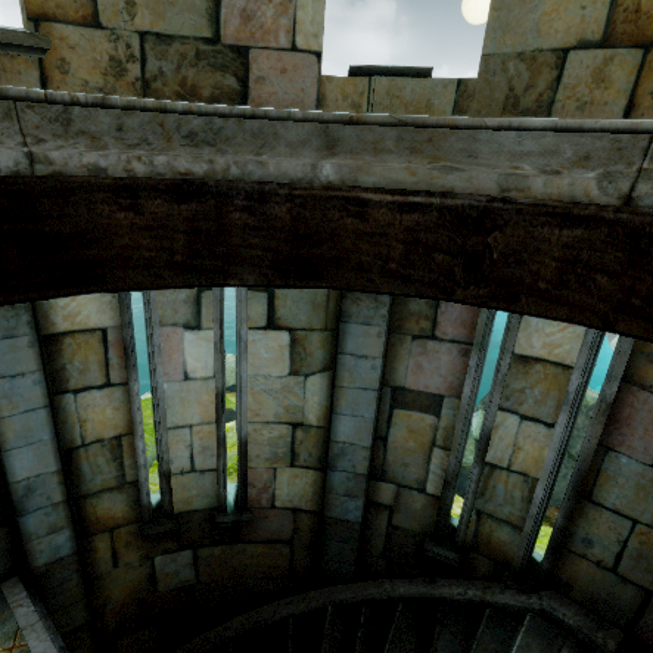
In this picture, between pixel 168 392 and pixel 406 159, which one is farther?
pixel 168 392

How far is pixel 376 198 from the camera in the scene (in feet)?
6.17

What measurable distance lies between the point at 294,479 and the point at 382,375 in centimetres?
181

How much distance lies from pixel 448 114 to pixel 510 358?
90.7 inches

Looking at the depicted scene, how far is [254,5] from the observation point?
13.3 feet

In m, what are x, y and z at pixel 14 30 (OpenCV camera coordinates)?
(-2.30, -2.16, 3.51)

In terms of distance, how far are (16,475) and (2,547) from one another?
36.1 inches

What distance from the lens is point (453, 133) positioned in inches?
71.9

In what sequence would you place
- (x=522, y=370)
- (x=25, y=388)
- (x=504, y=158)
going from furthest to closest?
1. (x=522, y=370)
2. (x=25, y=388)
3. (x=504, y=158)

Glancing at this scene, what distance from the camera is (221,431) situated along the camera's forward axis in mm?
5344

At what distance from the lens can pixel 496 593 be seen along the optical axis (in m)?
5.19

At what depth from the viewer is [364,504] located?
5.76 m

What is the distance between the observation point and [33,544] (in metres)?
4.59

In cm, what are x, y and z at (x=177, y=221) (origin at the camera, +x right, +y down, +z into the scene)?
(-57, -39, 180)

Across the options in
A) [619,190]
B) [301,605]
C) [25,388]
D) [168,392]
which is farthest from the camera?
[301,605]

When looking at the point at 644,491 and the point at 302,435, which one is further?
the point at 302,435

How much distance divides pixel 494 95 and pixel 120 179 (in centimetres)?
354

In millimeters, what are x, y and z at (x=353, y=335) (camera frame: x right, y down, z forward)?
(265, 115, 4992)

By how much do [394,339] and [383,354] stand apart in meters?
0.19

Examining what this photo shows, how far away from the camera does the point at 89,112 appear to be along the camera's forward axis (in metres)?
1.62

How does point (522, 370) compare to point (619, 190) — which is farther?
point (522, 370)

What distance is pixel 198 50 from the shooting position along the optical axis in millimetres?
4094

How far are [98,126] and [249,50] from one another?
301 centimetres
